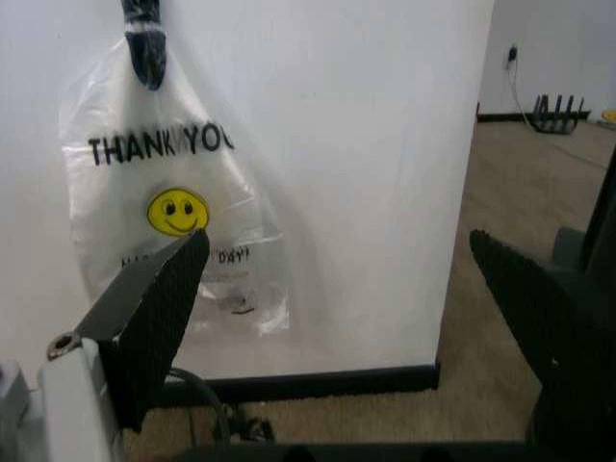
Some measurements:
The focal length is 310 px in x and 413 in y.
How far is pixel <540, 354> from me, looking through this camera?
roughly 8.9 cm
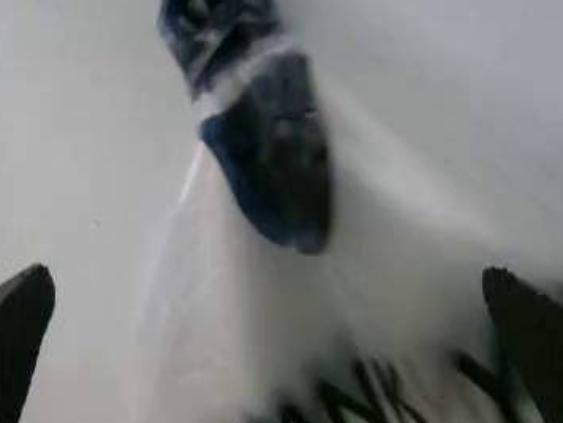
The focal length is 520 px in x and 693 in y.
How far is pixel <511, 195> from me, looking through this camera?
roughly 20.7 cm
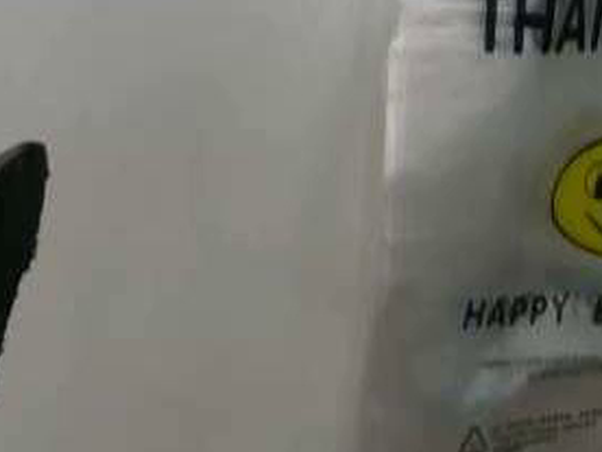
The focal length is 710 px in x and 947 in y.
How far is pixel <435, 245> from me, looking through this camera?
roughly 42.9 cm
